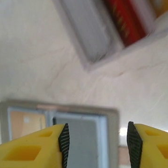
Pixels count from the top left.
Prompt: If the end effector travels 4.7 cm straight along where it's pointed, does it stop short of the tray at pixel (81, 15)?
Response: yes

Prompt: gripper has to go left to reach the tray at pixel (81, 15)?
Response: yes

